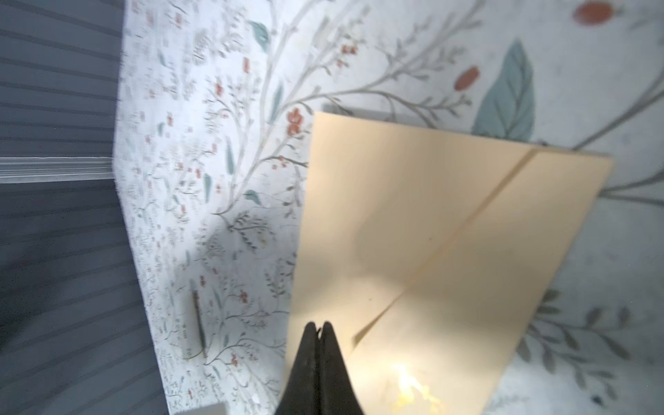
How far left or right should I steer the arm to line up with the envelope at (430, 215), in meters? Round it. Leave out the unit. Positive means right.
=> 0.05
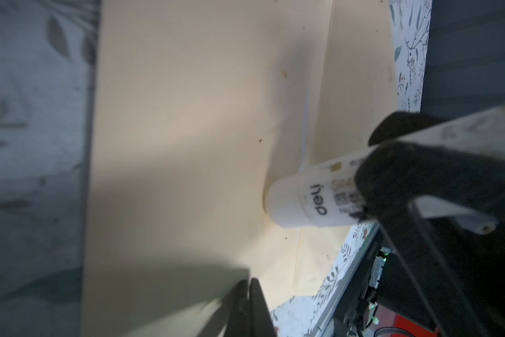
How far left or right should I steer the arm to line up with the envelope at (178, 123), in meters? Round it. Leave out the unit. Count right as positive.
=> -0.02
